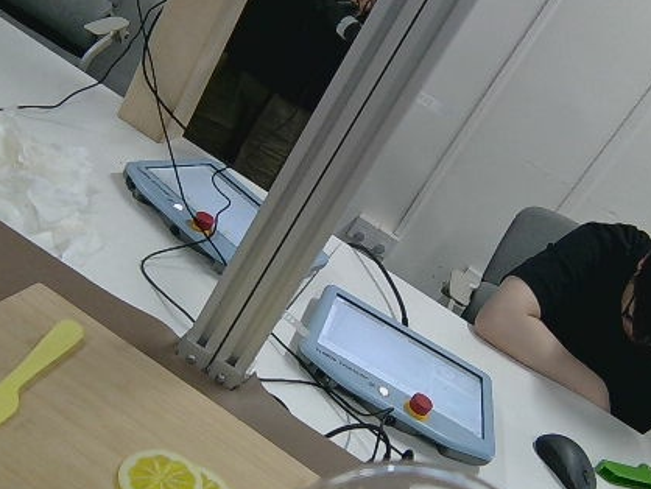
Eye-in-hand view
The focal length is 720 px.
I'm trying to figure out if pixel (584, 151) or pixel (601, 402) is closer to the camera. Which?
pixel (601, 402)

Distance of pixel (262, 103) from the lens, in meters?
1.62

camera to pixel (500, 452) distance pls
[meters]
1.02

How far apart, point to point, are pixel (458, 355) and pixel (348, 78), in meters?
0.76

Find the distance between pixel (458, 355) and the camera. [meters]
1.21

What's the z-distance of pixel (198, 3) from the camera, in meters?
1.21

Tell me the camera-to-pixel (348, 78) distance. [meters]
0.54

